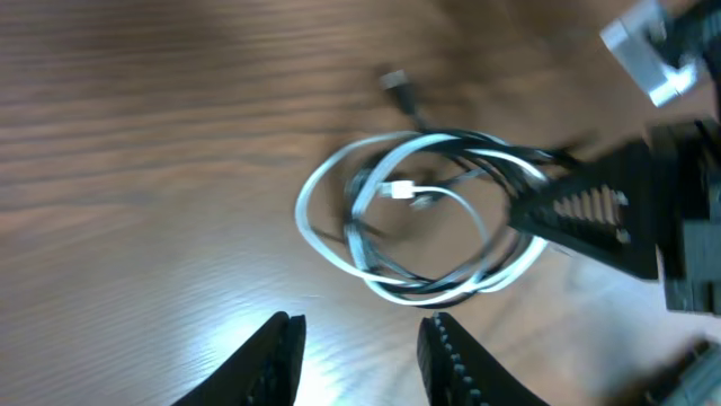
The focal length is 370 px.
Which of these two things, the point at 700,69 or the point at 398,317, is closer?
the point at 700,69

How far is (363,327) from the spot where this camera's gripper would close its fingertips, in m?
0.21

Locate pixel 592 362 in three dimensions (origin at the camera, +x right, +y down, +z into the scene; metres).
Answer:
(0.260, 0.181, 0.411)

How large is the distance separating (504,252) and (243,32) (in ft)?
0.97

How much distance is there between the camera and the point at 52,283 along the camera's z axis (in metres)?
0.22

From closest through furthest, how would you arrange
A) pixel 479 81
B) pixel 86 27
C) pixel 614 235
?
pixel 614 235, pixel 86 27, pixel 479 81

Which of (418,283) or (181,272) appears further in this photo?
(418,283)

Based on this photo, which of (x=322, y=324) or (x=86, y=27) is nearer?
(x=86, y=27)

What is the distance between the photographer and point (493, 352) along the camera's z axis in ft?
1.16

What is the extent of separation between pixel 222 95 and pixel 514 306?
325 mm

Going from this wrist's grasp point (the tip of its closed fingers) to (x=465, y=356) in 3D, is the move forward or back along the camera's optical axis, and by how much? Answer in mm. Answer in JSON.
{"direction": "back", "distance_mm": 26}

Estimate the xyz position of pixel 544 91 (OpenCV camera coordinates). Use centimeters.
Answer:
(18.9, -11.6, 37.8)

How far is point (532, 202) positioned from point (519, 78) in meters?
0.20

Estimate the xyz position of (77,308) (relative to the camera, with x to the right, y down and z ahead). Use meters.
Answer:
(-0.175, 0.064, 0.222)

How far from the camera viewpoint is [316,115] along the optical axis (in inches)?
11.09

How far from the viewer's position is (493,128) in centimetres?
35.2

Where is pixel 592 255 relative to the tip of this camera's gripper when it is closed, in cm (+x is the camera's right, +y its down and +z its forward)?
(12.4, -0.6, 10.0)

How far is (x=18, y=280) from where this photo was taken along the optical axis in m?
0.21

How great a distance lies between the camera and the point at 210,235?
0.25 metres

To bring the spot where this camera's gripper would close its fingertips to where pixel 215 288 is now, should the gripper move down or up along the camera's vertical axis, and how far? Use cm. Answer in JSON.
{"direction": "down", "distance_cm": 2.5}

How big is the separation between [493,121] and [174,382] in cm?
34.0

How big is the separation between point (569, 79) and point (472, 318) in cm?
27.5

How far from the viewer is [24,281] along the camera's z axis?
0.695 ft

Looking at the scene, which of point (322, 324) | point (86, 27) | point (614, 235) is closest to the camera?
point (614, 235)

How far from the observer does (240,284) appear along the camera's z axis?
260 mm

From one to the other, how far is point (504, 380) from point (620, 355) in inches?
19.28

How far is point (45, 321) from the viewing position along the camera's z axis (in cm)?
21.6
